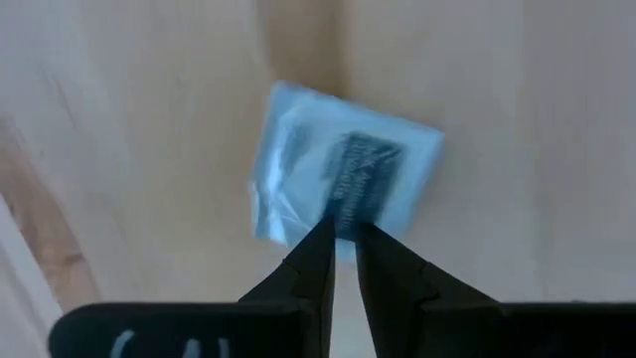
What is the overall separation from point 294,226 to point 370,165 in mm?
28

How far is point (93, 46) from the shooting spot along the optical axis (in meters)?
0.08

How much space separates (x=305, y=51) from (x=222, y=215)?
0.167ft

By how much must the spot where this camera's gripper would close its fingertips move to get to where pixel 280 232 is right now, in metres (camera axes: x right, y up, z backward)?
(-0.022, 0.005, 0.015)

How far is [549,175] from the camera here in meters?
0.10

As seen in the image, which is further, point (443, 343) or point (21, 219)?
point (21, 219)

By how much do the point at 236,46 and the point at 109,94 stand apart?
0.114ft

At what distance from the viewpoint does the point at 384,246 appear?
0.273 ft

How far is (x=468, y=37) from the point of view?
0.09 meters

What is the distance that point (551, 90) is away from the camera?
0.302 ft

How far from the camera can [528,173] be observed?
0.10m

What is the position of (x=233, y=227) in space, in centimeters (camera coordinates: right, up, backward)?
(-2.5, -1.3, -9.4)

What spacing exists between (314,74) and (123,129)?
0.05 metres

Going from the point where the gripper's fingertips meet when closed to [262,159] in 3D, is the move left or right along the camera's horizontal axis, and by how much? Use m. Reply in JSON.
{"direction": "left", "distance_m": 0.026}

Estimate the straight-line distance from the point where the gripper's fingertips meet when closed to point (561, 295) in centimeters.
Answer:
7.7

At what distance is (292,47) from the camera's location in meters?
0.08

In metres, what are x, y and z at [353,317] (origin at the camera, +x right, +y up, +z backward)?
(0.011, -0.044, -0.105)

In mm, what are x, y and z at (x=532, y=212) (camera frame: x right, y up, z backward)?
(67, -9, -101)

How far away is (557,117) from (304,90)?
0.247ft

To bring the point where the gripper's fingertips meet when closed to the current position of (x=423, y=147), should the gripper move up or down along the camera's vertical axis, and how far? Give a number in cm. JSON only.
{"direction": "up", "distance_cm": 2.9}

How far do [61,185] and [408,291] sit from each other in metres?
0.09

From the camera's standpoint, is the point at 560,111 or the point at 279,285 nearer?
the point at 279,285

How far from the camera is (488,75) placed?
0.293ft

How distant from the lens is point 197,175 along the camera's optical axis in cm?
8.9
